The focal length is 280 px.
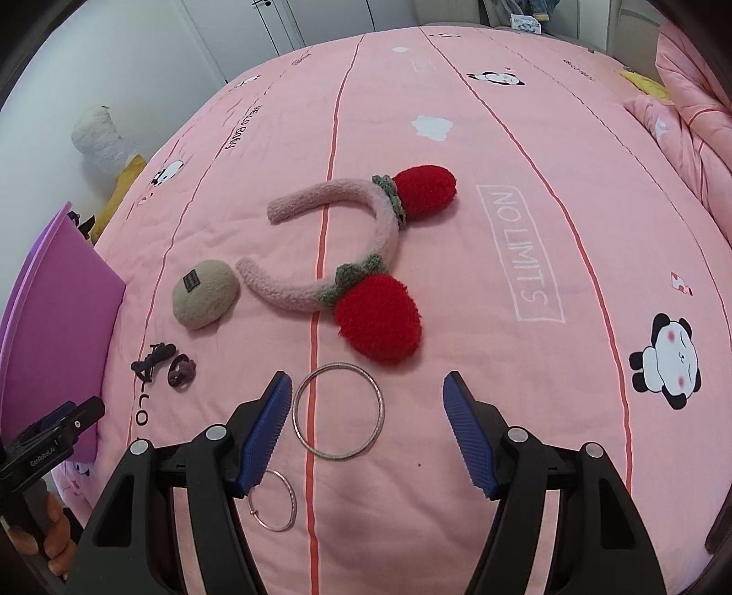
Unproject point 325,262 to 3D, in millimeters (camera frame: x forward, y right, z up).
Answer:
(254, -39, 46)

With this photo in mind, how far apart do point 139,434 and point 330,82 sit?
750 mm

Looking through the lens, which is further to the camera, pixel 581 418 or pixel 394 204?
pixel 394 204

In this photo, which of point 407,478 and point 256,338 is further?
point 256,338

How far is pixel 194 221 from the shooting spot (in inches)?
13.43

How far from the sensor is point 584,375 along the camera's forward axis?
6.33 inches

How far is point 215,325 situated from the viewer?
0.830 feet

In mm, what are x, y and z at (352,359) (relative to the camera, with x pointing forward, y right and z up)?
(209, -11, -35)

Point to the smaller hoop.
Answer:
(275, 501)

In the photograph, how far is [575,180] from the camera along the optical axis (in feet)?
0.783

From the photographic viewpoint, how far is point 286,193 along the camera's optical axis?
0.315 metres

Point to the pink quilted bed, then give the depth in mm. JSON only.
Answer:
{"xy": [526, 192], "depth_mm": 243}

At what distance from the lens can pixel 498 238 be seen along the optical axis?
0.226 m

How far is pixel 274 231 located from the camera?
0.289 m

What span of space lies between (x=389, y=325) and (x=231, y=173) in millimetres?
383

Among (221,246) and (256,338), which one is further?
(221,246)

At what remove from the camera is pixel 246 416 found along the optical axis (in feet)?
0.268

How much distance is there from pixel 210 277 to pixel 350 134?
281 millimetres

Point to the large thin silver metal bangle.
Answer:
[339, 411]

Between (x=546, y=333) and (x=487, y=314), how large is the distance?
51 millimetres
